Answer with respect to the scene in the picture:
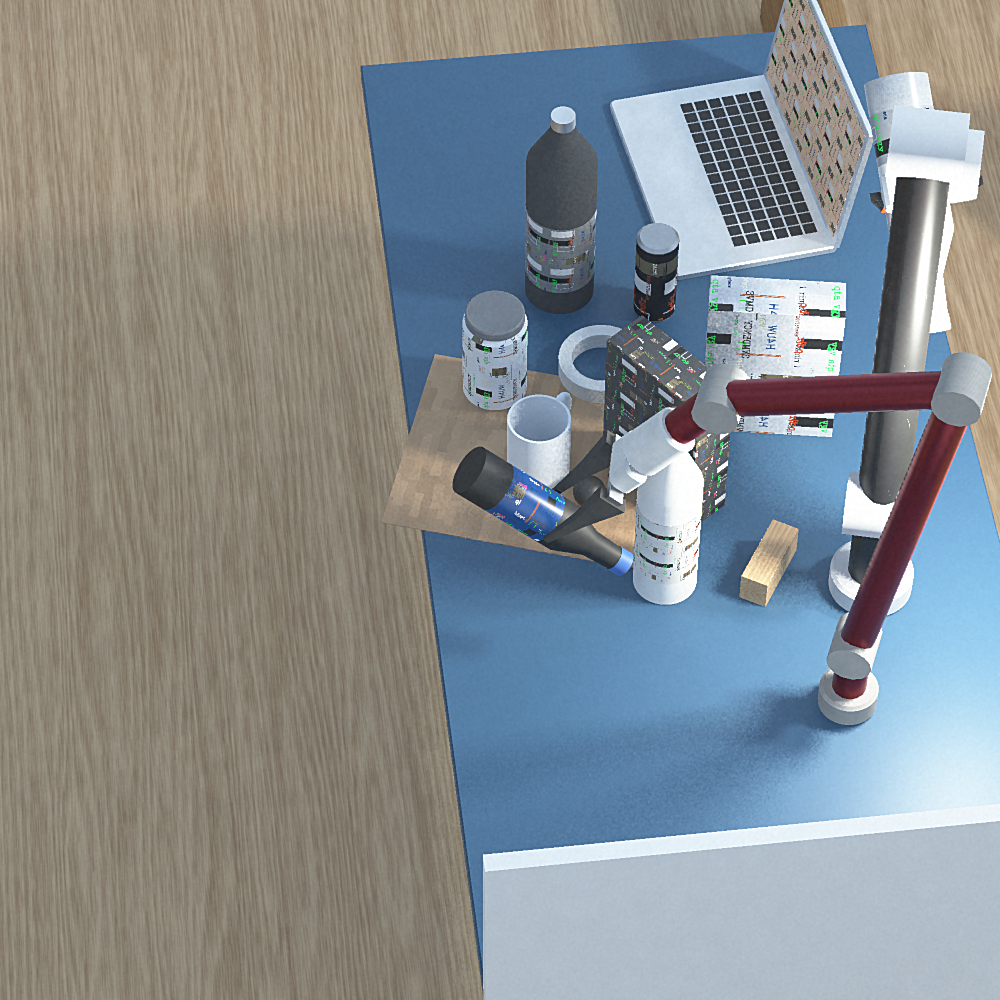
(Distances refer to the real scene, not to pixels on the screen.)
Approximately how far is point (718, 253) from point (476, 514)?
0.520m

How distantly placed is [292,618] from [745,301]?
1.256m

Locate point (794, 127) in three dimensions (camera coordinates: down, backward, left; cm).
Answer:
(-48.8, -474.6, -38.6)

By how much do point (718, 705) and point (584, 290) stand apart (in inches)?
25.14

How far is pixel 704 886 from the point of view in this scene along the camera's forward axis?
144.25 inches

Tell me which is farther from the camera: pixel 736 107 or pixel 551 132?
pixel 736 107

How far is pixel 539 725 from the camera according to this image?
419.1 cm

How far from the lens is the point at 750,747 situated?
4.172 m

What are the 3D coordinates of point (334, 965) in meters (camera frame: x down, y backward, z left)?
(0.637, -4.961, 0.227)

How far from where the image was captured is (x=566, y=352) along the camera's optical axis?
14.814ft

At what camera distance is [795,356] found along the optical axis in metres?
4.351

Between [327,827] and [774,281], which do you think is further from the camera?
[327,827]

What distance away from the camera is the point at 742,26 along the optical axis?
6116 millimetres

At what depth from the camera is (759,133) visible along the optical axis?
4.772 m

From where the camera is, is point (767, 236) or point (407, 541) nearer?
point (767, 236)

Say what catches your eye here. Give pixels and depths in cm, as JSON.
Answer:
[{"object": "laptop", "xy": [754, 154], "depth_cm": 474.9}, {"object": "jar", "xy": [494, 350], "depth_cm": 439.3}]

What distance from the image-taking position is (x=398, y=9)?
241.76 inches

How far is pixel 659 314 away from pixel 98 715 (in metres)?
1.155
